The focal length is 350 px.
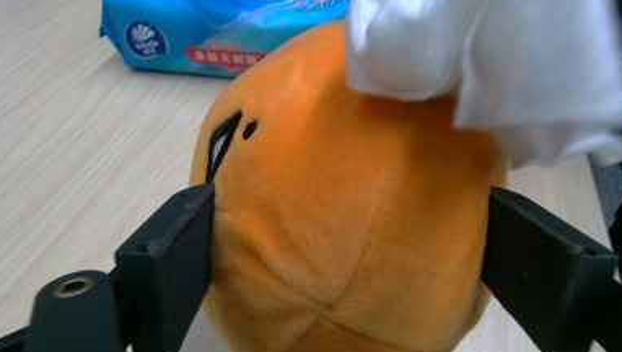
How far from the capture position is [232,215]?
0.265ft

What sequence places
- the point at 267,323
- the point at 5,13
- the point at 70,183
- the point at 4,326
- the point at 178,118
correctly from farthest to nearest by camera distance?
the point at 5,13
the point at 178,118
the point at 70,183
the point at 4,326
the point at 267,323

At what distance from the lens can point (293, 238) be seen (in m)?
0.072

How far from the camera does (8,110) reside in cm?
26.2

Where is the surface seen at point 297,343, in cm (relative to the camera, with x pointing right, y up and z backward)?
(-0.3, -3.5, -7.4)

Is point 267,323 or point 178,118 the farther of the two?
point 178,118

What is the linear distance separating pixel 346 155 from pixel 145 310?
51 mm

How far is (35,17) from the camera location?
0.357 meters

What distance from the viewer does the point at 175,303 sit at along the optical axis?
6.9 cm

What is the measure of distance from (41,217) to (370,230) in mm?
211

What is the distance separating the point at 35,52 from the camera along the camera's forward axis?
1.030 ft

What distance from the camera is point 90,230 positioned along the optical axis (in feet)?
0.636

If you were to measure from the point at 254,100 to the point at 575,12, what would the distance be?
2.51 inches

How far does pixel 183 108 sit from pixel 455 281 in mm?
235

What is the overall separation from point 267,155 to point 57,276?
0.542ft

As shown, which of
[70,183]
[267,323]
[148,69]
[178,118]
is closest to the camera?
[267,323]

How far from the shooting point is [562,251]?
63mm

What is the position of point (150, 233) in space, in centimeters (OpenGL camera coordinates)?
(-3.1, -1.1, -6.8)

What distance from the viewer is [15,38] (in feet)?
1.083

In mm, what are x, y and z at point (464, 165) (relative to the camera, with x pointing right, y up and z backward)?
(35, 2, -79)

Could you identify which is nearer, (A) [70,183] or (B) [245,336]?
(B) [245,336]

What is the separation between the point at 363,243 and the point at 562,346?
0.137 feet

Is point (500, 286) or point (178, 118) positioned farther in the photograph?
point (178, 118)
